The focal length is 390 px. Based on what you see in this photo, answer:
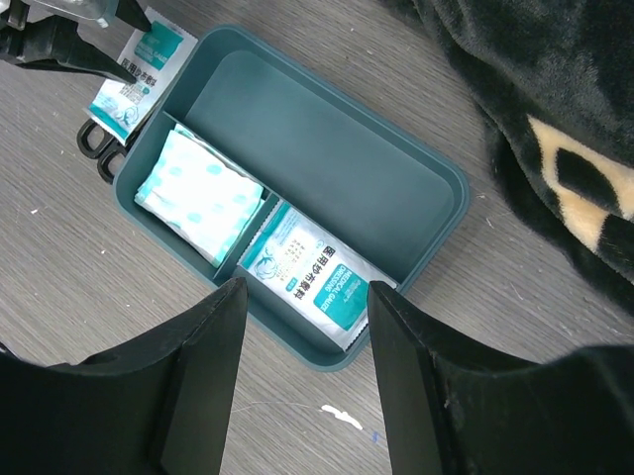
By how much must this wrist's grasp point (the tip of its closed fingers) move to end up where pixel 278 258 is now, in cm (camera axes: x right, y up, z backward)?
(-2.1, 0.6, -12.9)

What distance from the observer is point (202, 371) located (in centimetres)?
9.0

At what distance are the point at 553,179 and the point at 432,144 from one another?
0.076 m

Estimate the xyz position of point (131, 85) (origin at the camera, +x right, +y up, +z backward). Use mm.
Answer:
(-143, 124, -306)

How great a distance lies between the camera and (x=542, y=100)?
0.187 meters

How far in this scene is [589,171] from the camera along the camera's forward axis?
20.4 centimetres

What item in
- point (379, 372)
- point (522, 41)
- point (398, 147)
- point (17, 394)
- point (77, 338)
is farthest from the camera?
point (77, 338)

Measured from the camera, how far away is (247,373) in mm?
289

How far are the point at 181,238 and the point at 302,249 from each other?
0.098 m

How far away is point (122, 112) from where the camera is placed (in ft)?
1.003

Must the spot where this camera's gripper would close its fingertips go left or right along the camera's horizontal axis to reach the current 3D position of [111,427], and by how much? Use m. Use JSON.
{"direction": "left", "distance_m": 0.027}

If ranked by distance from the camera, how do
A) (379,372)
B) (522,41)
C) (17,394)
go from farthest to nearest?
1. (522,41)
2. (379,372)
3. (17,394)

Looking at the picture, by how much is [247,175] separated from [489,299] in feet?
0.602

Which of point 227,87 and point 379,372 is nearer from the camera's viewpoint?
point 379,372

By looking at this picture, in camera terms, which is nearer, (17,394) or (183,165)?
(17,394)

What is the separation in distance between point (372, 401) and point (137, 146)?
0.247m

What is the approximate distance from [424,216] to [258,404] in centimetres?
18.1

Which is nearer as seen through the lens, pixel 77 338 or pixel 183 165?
pixel 183 165

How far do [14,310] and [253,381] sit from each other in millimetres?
228

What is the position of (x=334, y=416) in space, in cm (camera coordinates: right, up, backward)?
(1.6, -12.3, -27.4)

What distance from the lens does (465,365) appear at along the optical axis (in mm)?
67

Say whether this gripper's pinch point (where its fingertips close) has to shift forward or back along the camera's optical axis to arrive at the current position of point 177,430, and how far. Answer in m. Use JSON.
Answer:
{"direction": "back", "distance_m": 0.075}

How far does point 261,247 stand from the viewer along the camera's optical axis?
0.282 metres

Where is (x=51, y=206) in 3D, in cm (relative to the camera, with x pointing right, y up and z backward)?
(-22.4, 3.1, -33.1)

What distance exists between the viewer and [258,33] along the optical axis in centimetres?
29.0

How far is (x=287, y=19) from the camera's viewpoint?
28.5cm

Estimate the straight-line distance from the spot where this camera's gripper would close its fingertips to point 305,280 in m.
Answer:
0.122
